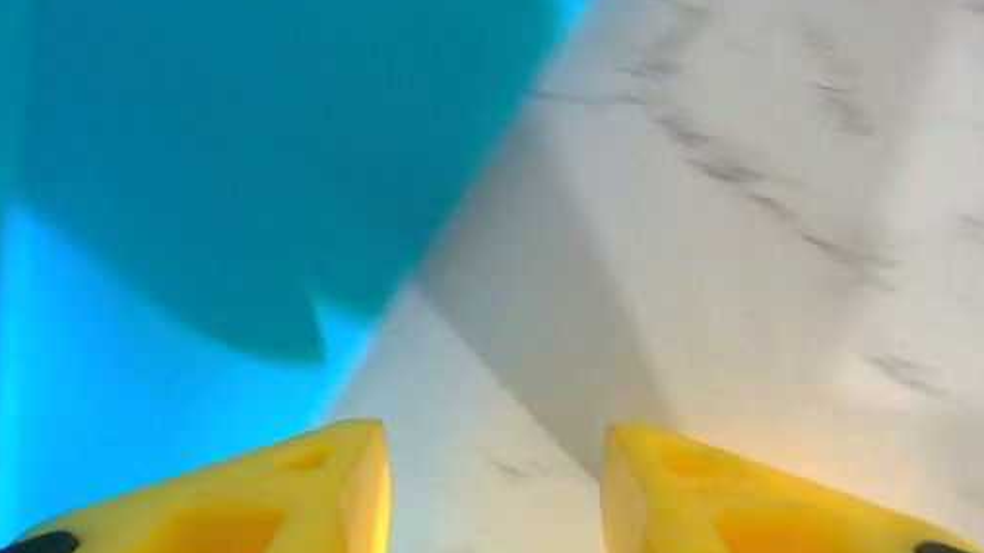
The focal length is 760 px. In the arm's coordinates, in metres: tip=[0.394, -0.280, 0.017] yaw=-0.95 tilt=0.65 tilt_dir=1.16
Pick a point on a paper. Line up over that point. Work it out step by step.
Paper: pixel (218, 94)
Where the gripper would land: (512, 451)
Offset right in the picture ≈ -0.045 m
Offset up in the picture ≈ 0.049 m
Picture right, in the arm's axes = (cos(yaw), sin(yaw)) = (cos(-0.95), sin(-0.95)) = (0.582, -0.813)
Picture up, in the arm's axes = (-sin(yaw), cos(yaw)) = (0.813, 0.582)
Move = offset right * picture right + offset up * picture up = -0.045 * (0.582, -0.813) + 0.049 * (0.813, 0.582) = (0.014, 0.065) m
Goal = tip + move = (0.394, -0.280) + (0.014, 0.065) = (0.408, -0.215) m
Distance to move = sqrt(0.014^2 + 0.065^2) = 0.066 m
Lined up before moving (within 0.02 m)? 0.066 >= 0.02, so no
